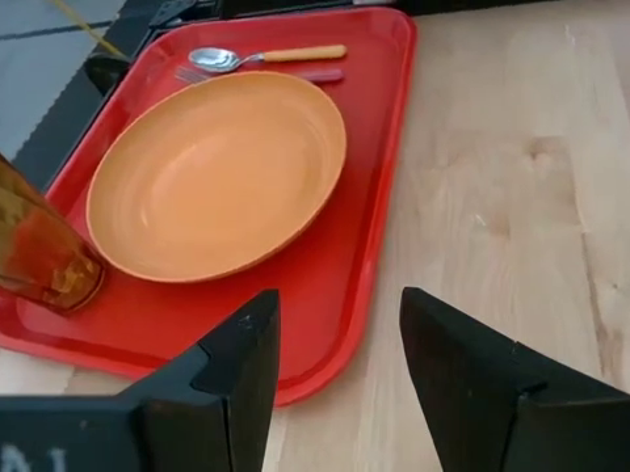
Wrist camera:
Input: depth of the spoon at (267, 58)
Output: Measured from the camera, the spoon at (267, 58) is 51.7 cm away.
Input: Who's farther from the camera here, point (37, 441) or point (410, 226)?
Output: Between point (37, 441) and point (410, 226), the one lying at greater depth is point (410, 226).
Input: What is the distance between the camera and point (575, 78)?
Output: The distance between the camera and point (575, 78) comes out to 39.4 cm.
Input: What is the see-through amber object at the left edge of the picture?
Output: A cup or glass
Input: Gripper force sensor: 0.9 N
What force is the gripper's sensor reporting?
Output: 0.9 N
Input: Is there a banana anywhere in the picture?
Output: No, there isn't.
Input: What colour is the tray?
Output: The tray is red.
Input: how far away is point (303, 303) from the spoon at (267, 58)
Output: A string stretched from the spoon at (267, 58) to point (303, 303) would measure 33.3 cm.
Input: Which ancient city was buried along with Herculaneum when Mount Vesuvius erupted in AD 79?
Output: The Roman city of Pompeii was buried in that eruption.
